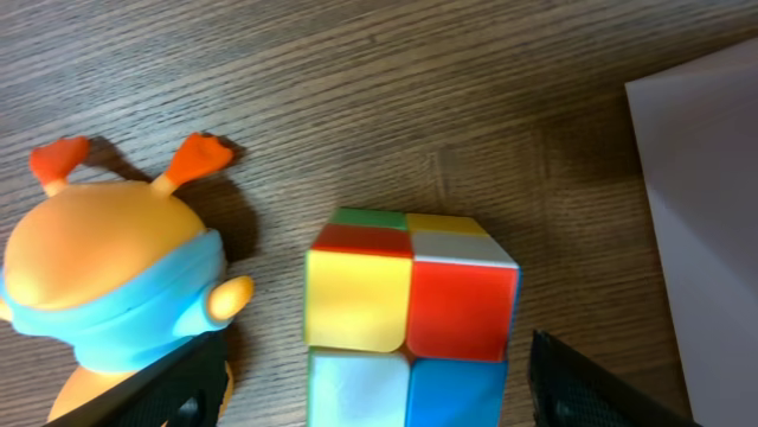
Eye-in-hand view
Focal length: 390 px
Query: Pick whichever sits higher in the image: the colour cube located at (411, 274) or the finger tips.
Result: the colour cube located at (411, 274)
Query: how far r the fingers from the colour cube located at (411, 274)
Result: 2.2 cm
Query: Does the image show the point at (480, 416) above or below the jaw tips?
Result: below
